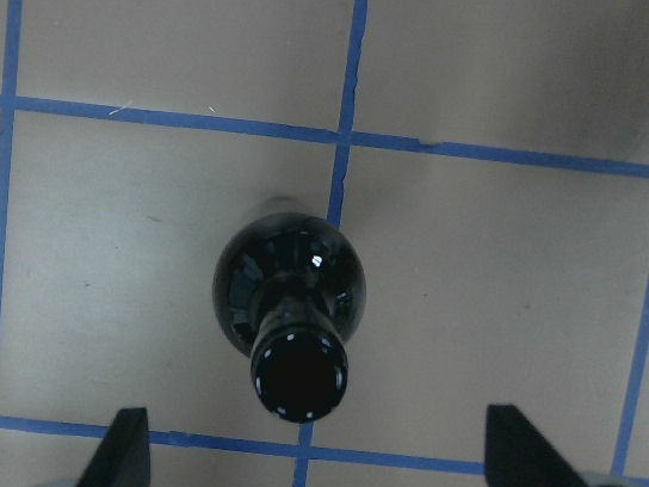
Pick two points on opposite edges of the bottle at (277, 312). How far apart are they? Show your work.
Physical size ~ 6.5 cm
Endpoints: (214, 299), (353, 329)
Apparent size = sqrt((353 - 214)**2 + (329 - 299)**2) = 142 px
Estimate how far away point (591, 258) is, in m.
0.408
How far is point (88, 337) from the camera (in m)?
0.412
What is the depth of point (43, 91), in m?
0.392
